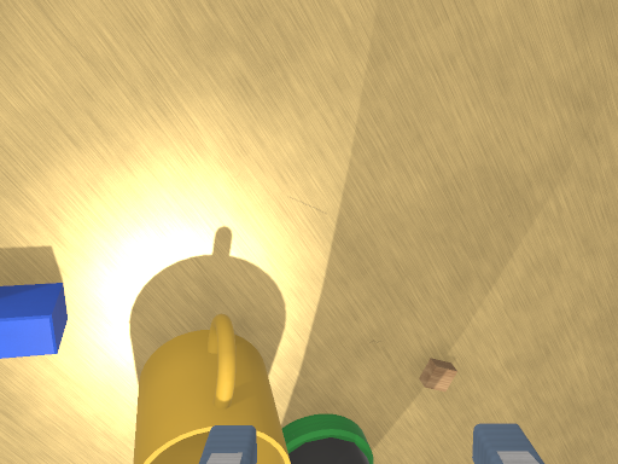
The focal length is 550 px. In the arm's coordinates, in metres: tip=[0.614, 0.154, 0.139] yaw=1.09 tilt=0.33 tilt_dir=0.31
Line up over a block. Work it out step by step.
Block: at (31, 319)
Where the gripper would land: (239, 155)
Offset right in the image ≈ -0.123 m
Offset up in the image ≈ -0.071 m
Image right, in the arm's axes = (cos(yaw), sin(yaw)) = (cos(1.09), sin(1.09)) = (0.462, 0.887)
Image up, in the arm's axes = (-sin(yaw), cos(yaw)) = (-0.887, 0.462)
Move = offset right * image right + offset up * image up = -0.123 * (0.462, 0.887) + (-0.071) * (-0.887, 0.462) = (0.006, -0.142) m
Goal = tip + move = (0.614, 0.154) + (0.006, -0.142) = (0.620, 0.012) m
Distance to move = sqrt(0.006^2 + (-0.142)^2) = 0.142 m
Lined up before moving (within 0.02 m)? 0.142 >= 0.02, so no
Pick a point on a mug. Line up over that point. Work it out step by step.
Mug: at (193, 399)
Where the gripper would land: (239, 155)
Offset right in the image ≈ -0.042 m
Offset up in the image ≈ -0.120 m
Image right, in the arm's axes = (cos(yaw), sin(yaw)) = (cos(1.09), sin(1.09)) = (0.462, 0.887)
Image up, in the arm's axes = (-sin(yaw), cos(yaw)) = (-0.887, 0.462)
Move = offset right * image right + offset up * image up = -0.042 * (0.462, 0.887) + (-0.120) * (-0.887, 0.462) = (0.087, -0.093) m
Goal = tip + move = (0.614, 0.154) + (0.087, -0.093) = (0.701, 0.061) m
Distance to move = sqrt(0.087^2 + (-0.093)^2) = 0.127 m
Lined up before moving (within 0.02 m)? 0.127 >= 0.02, so no
